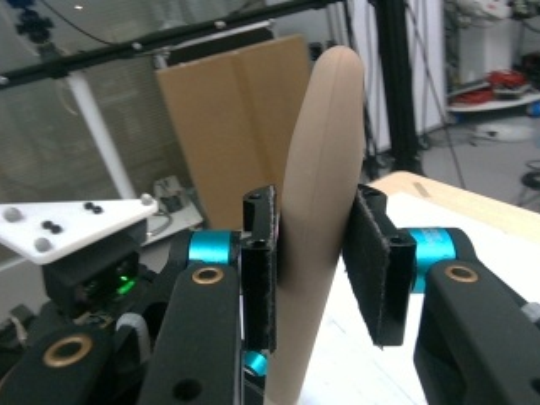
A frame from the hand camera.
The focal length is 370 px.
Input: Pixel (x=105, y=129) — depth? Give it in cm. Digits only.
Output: 202.0
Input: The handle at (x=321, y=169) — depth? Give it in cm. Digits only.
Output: 8.8
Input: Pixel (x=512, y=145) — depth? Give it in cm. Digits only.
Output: 214.8
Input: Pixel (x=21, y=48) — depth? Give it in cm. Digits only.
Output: 205.8
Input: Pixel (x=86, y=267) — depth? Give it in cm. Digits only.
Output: 17.5
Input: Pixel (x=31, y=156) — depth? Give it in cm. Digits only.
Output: 223.7
